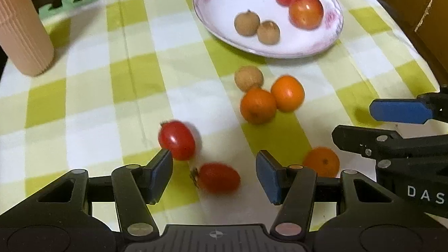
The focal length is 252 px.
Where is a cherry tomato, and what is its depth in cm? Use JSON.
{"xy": [218, 178], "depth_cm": 18.6}
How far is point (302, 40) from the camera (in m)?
0.282
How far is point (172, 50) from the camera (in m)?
0.281
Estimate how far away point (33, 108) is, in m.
0.233
